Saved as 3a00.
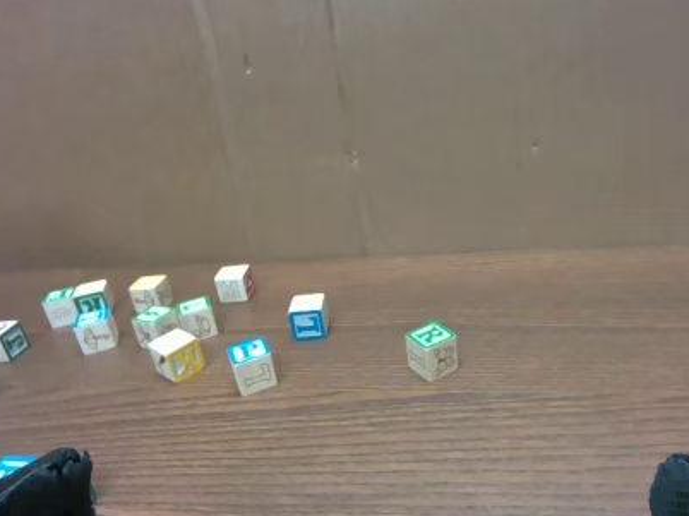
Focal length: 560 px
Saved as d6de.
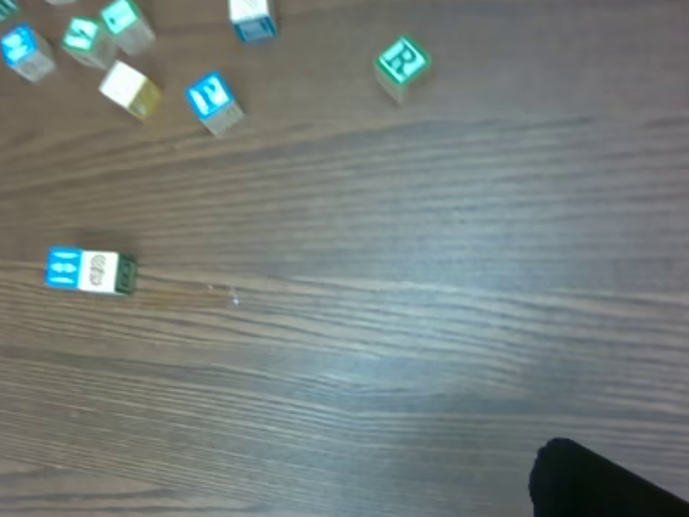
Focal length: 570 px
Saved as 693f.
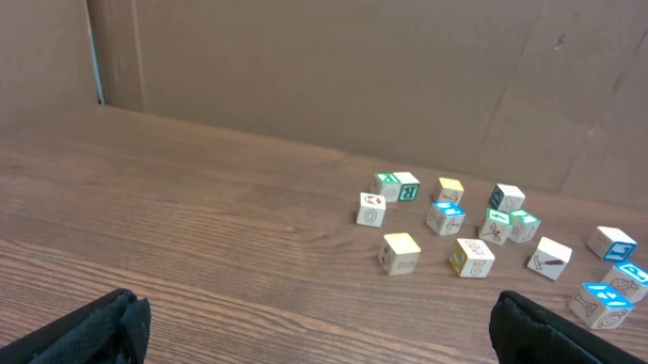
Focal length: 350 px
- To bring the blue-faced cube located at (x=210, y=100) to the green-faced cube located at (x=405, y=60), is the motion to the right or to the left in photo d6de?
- Right
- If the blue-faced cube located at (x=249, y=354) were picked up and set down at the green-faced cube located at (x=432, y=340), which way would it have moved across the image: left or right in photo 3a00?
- Right
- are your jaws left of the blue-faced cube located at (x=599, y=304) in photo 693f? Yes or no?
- Yes
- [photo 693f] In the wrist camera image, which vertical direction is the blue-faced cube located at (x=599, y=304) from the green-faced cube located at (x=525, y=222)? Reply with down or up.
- Down
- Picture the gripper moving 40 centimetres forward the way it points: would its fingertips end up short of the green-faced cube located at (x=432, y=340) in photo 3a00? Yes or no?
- No
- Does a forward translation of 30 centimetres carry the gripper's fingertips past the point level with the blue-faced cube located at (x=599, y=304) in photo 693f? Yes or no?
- Yes
